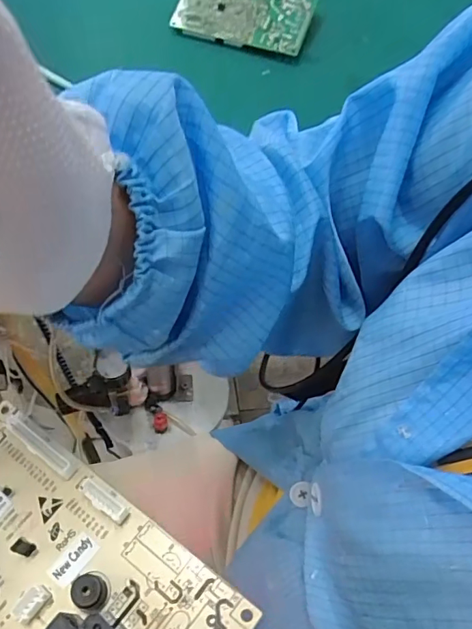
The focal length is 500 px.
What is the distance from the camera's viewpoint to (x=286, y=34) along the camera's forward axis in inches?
23.31

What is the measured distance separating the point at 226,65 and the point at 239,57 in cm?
1.5

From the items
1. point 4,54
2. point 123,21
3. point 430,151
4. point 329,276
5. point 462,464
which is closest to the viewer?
point 4,54

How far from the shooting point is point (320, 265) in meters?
0.291

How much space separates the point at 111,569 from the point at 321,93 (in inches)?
22.59

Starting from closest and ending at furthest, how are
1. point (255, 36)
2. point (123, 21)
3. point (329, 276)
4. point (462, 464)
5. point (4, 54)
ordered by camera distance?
point (4, 54)
point (462, 464)
point (329, 276)
point (255, 36)
point (123, 21)

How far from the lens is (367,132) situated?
0.282m

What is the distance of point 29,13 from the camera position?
76.1cm

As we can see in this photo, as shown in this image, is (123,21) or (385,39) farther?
(123,21)

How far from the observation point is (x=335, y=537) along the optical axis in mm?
233

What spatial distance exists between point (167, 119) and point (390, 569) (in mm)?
190

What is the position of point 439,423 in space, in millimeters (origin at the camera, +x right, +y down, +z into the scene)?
(81, 46, 208)

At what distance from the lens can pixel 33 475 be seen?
0.623 ft

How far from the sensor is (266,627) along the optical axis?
0.343 meters

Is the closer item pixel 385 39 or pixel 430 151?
pixel 430 151

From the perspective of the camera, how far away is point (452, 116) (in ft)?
0.837

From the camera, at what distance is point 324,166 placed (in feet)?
0.908

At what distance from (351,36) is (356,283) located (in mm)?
406

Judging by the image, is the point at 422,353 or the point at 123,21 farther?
the point at 123,21

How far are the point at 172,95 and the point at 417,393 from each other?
0.485ft

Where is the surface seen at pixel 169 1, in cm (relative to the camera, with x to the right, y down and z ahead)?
(-10.3, -44.0, 82.5)

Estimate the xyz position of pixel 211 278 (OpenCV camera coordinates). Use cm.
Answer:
(-1.1, -1.2, 21.0)

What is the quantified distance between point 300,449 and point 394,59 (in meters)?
0.463
